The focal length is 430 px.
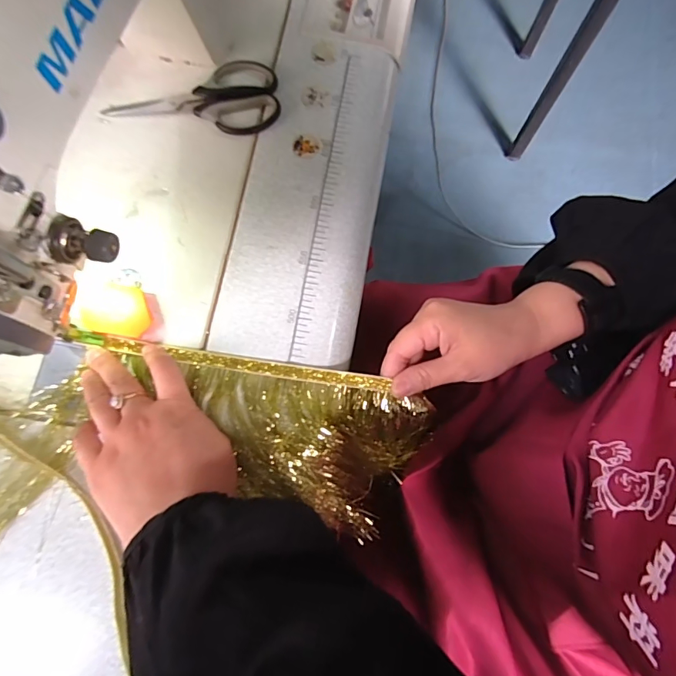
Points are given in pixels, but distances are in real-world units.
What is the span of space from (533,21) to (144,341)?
4.388 ft

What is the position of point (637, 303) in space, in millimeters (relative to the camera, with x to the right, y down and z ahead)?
(226, -26, 328)

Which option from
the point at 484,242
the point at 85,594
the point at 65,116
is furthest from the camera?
the point at 484,242

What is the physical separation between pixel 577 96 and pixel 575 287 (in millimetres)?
1053

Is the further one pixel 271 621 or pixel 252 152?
pixel 252 152

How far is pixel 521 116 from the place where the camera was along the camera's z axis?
1104 mm

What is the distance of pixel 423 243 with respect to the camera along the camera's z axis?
1080 mm

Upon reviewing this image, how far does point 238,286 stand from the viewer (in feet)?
1.130

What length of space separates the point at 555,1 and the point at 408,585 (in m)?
1.381

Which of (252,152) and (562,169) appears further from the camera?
(562,169)

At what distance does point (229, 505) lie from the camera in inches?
9.31

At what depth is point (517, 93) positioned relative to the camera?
1.120m

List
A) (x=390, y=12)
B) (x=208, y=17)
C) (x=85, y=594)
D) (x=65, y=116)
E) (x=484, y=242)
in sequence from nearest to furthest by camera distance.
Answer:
(x=65, y=116)
(x=85, y=594)
(x=208, y=17)
(x=390, y=12)
(x=484, y=242)

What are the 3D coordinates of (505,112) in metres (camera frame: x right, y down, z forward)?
(0.434, -0.585, 1.125)

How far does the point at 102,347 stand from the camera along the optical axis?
0.329 metres

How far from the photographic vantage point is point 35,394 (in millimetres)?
317

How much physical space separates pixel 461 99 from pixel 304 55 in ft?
2.983

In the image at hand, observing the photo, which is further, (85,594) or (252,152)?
(252,152)

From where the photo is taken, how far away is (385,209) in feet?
3.583

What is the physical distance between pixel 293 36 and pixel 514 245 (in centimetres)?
82.6

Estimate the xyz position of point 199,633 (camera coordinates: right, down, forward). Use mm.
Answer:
(-61, 131, 192)

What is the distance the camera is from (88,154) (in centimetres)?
37.1

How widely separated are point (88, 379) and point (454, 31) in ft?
4.230
